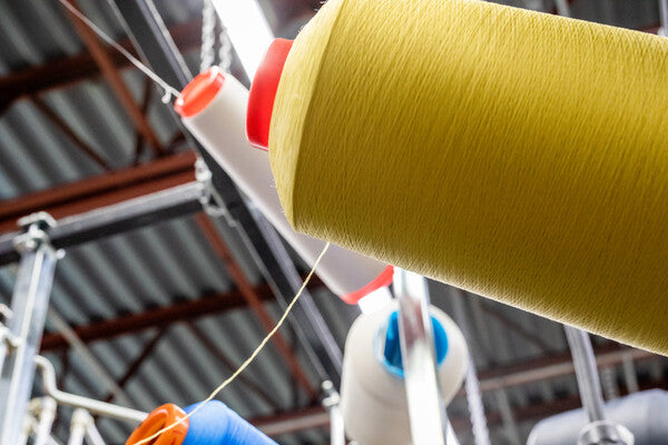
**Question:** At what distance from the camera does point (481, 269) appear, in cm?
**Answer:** From the viewpoint of this photo, point (481, 269) is 71.3 cm away.

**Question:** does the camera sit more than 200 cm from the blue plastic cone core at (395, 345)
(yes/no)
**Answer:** no

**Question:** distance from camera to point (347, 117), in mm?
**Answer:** From the viewpoint of this photo, point (347, 117) is 704 mm away.

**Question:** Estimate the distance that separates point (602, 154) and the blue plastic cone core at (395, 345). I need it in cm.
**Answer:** Measured point to point, point (602, 154) and the blue plastic cone core at (395, 345) are 34.3 cm apart.

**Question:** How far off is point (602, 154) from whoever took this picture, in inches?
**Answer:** The distance between the lens and point (602, 154) is 27.2 in.

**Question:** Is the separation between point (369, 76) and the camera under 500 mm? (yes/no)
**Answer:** no

